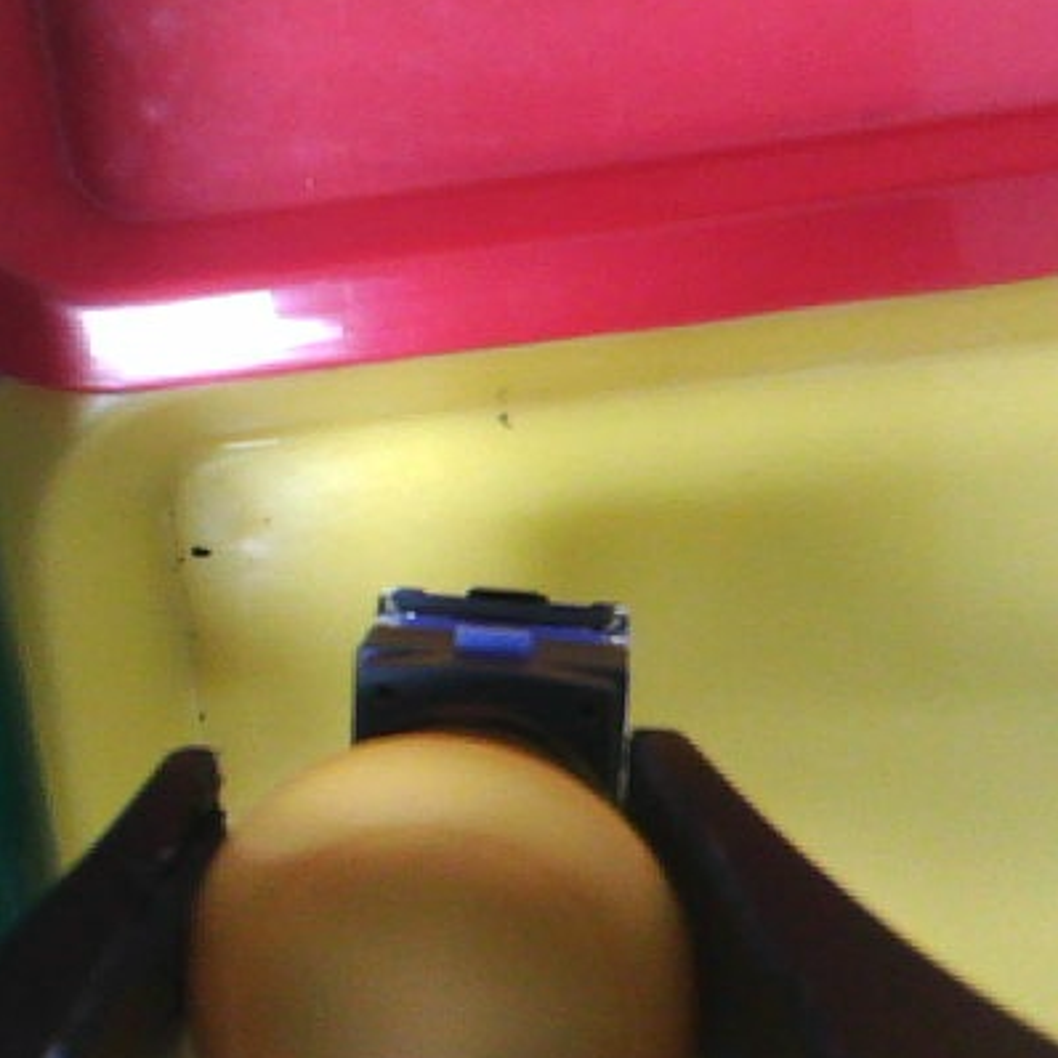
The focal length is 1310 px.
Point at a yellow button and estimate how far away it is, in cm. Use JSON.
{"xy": [447, 947], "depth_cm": 8.5}
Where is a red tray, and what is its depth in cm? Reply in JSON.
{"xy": [636, 97], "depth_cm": 19.2}
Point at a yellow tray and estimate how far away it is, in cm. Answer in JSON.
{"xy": [955, 681], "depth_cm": 20.5}
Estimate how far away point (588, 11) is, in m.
0.19
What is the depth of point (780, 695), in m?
0.20
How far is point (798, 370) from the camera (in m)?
0.20
